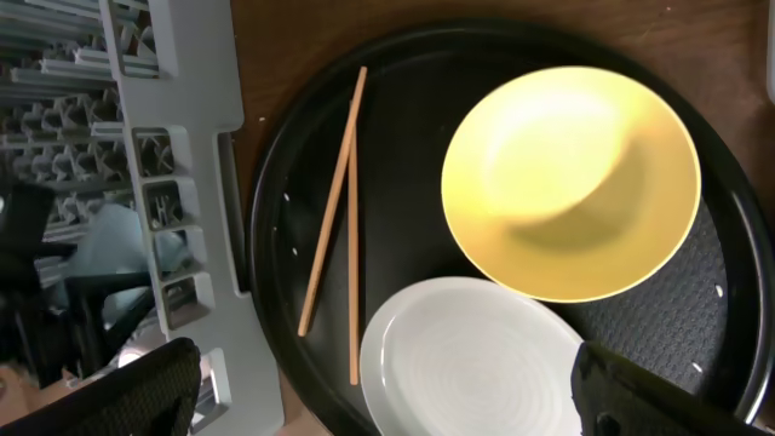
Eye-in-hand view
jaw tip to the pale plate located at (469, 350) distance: 0.213 m
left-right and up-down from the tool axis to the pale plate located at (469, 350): right by 0.062 m; down by 0.138 m
